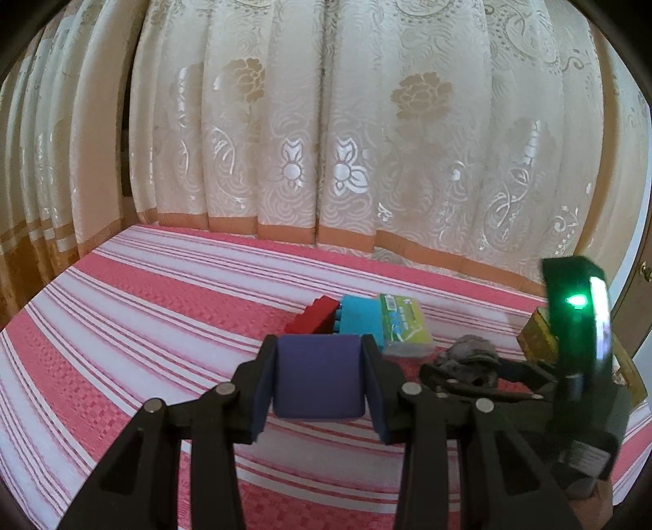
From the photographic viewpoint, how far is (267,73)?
24.3 cm

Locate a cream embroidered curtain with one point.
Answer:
(326, 122)

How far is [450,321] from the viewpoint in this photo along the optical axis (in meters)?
0.28

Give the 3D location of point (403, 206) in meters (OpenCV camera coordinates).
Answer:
(0.129, -0.110, 0.356)

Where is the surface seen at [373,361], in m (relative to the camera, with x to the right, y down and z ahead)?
(0.022, 0.033, 0.094)

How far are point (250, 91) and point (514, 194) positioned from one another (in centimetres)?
43.1

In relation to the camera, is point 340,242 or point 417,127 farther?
point 340,242

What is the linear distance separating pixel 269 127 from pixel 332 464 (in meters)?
0.37

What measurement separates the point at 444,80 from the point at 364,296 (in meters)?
0.32

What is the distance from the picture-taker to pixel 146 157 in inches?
13.31

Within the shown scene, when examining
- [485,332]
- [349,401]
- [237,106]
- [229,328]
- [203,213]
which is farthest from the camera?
[203,213]

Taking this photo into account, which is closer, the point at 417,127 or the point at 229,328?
the point at 229,328

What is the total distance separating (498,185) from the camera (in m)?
0.29

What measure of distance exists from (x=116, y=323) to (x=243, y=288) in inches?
6.22

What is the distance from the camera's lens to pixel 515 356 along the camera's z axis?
0.23m

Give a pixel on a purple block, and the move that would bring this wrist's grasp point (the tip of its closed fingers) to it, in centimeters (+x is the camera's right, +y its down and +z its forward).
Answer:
(318,377), offset (0.0, 0.8, -2.9)

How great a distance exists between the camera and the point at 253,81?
10.60 inches

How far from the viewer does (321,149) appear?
0.31 meters

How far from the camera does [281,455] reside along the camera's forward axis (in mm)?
134
